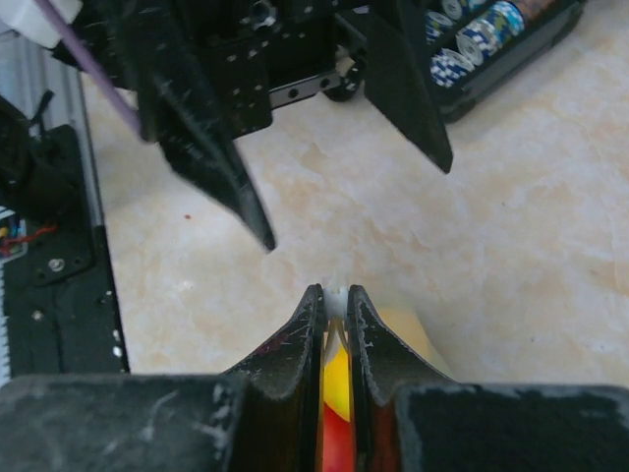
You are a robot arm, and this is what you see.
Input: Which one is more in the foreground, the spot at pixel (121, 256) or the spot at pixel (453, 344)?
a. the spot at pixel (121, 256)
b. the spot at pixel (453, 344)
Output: b
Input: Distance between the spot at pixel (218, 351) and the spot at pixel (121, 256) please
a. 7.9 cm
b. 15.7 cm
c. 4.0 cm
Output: b
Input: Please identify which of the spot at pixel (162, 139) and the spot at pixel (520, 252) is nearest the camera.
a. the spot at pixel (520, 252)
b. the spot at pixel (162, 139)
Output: b
